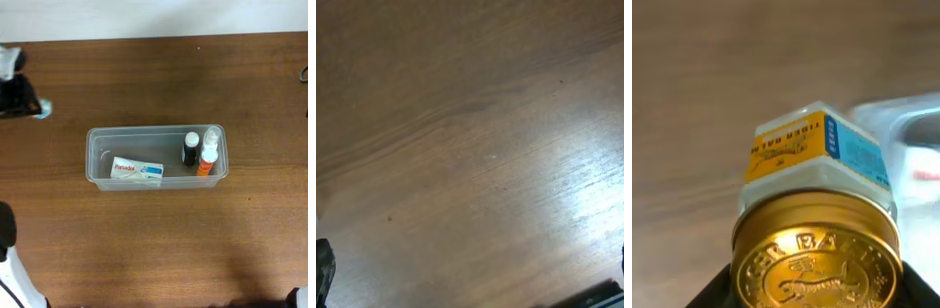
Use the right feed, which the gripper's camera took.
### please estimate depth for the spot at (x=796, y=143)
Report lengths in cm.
9.6

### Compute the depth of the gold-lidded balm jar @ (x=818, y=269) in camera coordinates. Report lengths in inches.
3.2

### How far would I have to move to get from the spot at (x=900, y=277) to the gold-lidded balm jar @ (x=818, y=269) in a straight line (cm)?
1.8

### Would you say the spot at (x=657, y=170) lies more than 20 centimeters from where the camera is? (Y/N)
Y

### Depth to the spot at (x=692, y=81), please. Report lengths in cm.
28.7

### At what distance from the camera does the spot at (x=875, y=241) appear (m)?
0.076

